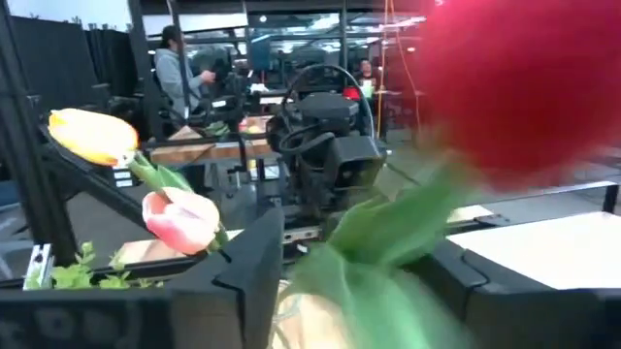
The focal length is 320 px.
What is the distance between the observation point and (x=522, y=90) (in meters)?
0.063

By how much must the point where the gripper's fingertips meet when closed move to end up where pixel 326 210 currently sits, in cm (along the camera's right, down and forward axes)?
(0.7, 1.9, 19.7)

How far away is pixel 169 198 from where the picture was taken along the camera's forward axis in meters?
0.173

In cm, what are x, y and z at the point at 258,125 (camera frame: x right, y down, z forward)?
(-27.8, -25.7, 175.7)

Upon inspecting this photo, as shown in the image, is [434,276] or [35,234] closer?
[434,276]

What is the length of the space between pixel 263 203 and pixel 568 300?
2.417m

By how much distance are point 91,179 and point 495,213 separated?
0.698 m

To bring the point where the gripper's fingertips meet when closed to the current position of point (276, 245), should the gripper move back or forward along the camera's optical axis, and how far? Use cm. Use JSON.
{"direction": "back", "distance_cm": 2.1}

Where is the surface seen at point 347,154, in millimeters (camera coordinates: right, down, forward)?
(37, -16, 297)

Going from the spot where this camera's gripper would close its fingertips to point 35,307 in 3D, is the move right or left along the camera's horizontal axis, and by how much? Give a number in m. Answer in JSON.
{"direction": "left", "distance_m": 0.041}

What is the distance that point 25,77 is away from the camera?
36.7 cm

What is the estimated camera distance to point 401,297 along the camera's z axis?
0.258 feet

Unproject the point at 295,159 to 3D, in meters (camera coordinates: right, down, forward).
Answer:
(-0.016, -0.015, 0.377)

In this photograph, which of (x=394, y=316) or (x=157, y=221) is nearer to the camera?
(x=394, y=316)

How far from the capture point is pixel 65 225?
1.371 ft

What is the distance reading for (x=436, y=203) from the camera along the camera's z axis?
7.5 centimetres

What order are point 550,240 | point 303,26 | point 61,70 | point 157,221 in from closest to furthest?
1. point 157,221
2. point 550,240
3. point 61,70
4. point 303,26

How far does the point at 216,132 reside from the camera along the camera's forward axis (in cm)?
149.6

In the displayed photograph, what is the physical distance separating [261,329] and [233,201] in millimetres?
2552

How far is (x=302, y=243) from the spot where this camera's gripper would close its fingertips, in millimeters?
218

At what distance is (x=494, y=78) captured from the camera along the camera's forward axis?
6.4 cm

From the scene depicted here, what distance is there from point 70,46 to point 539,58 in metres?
3.859

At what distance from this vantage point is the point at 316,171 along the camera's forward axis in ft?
1.127

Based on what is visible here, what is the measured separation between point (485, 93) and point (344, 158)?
22.7cm

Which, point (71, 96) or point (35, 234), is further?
point (71, 96)

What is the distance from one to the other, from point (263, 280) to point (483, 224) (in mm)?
618

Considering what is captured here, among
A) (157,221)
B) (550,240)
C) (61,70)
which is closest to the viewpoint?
(157,221)
